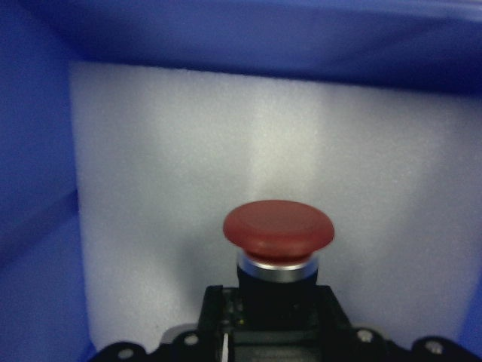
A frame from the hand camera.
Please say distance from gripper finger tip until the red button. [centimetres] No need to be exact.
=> 6 cm
